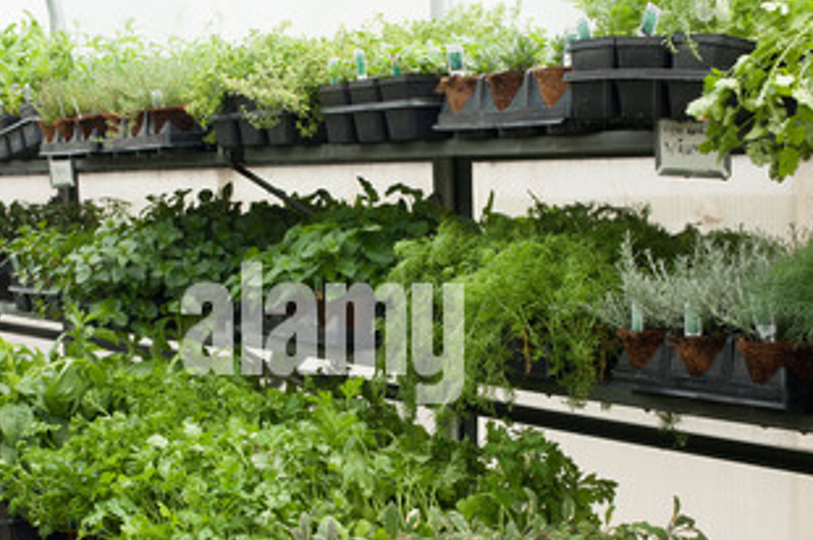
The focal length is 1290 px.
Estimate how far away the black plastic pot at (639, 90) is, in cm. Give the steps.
Opposite edges: (642, 37), (642, 125)
Actual span: about 14.6 cm
Span in pixels = 125 - 37 = 88 px
Depth = focal length * actual span / span in pixels = 1290 * 14.6 / 88 = 214.0 cm
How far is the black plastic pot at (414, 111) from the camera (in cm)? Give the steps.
Opposite edges: (410, 73), (410, 141)
Actual span: about 14.4 cm
Span in pixels = 141 - 73 = 68 px
Depth = focal length * actual span / span in pixels = 1290 * 14.4 / 68 = 273.2 cm
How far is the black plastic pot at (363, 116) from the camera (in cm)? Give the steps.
Opposite edges: (362, 79), (372, 143)
Actual span: about 14.2 cm
Span in pixels = sqrt((372 - 362)^2 + (143 - 79)^2) = 65 px
Depth = focal length * actual span / span in pixels = 1290 * 14.2 / 65 = 281.8 cm
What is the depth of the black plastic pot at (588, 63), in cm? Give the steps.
Opposite edges: (591, 38), (593, 125)
Actual span: about 14.9 cm
Span in pixels = sqrt((593 - 591)^2 + (125 - 38)^2) = 87 px
Depth = focal length * actual span / span in pixels = 1290 * 14.9 / 87 = 220.9 cm
